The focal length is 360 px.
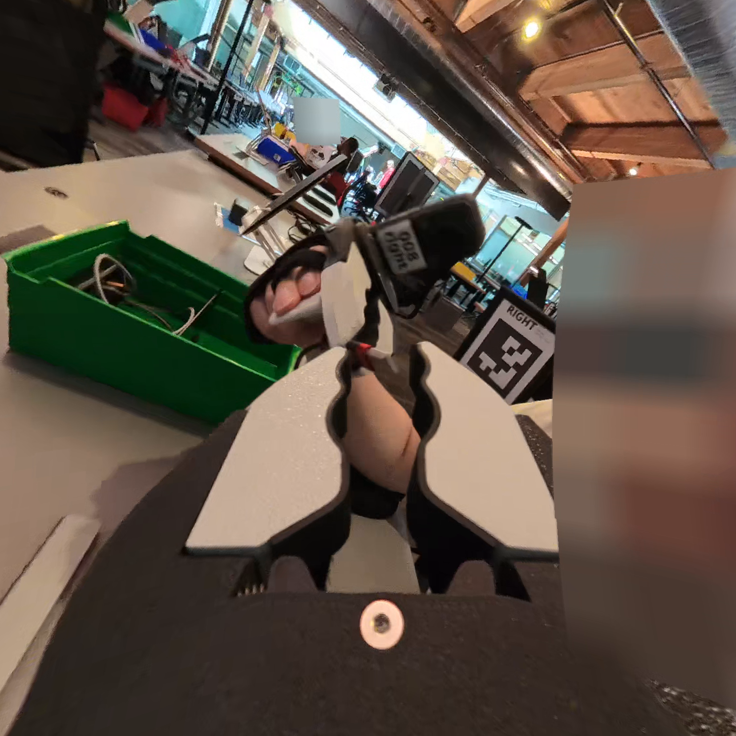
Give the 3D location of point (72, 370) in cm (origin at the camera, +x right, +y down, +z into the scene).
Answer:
(-31.0, 0.4, 39.7)

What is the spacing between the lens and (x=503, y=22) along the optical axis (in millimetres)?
4389

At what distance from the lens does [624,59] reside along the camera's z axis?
3.429m

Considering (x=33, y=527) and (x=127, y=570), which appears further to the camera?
(x=33, y=527)

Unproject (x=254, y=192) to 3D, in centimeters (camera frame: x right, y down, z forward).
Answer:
(-51.7, -81.3, 171.8)

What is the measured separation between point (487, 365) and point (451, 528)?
90.7 centimetres

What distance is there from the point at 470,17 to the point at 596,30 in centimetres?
145.1

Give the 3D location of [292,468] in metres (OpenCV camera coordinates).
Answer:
(-0.016, 0.022, 0.078)

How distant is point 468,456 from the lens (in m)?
0.080

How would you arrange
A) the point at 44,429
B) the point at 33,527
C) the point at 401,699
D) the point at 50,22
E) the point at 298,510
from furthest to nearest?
the point at 50,22 > the point at 44,429 > the point at 33,527 > the point at 298,510 > the point at 401,699

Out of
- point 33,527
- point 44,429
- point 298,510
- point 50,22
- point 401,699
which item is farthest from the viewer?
point 50,22

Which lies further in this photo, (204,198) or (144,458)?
(204,198)

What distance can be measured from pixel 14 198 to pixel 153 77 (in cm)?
542.0

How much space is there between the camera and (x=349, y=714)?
4.1 cm

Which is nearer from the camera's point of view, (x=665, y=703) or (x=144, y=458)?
(x=665, y=703)

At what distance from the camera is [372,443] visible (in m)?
0.444

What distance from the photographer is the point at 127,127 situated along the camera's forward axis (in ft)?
12.665

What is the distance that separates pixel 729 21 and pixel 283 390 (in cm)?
314.4

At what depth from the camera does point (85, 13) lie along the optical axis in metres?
1.141

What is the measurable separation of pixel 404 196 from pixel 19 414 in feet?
6.196

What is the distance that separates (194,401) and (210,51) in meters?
6.721

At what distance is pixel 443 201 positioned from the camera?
25.7cm

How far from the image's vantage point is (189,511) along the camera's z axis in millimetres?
70
